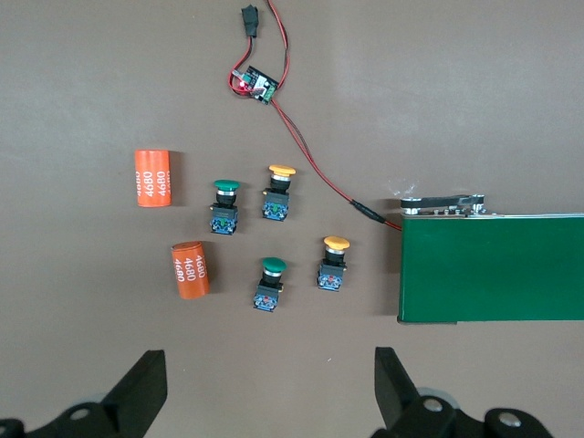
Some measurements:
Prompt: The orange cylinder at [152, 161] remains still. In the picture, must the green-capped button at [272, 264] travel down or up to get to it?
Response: up

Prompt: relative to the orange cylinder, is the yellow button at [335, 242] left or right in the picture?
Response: right

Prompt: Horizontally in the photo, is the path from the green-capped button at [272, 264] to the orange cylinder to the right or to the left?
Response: left

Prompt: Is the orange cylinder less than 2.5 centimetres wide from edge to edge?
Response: No.

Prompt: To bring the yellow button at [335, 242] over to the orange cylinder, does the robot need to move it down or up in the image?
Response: up

